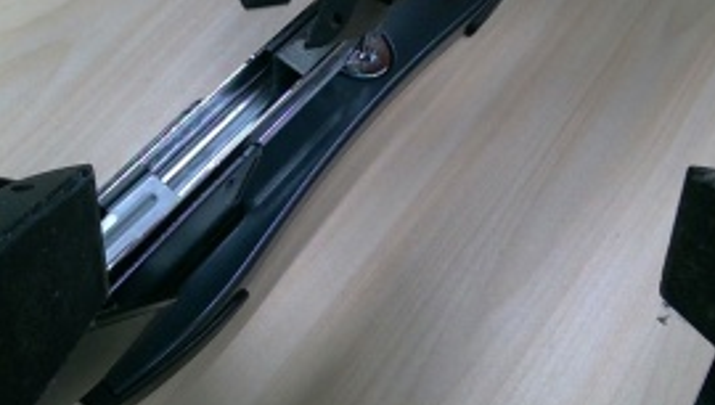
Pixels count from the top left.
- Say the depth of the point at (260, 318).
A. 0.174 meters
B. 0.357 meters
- A.
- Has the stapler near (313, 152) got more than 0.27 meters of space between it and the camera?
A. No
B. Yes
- A.
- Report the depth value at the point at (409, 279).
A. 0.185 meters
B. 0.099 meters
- A.
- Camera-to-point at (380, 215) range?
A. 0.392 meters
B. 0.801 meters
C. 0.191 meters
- C.
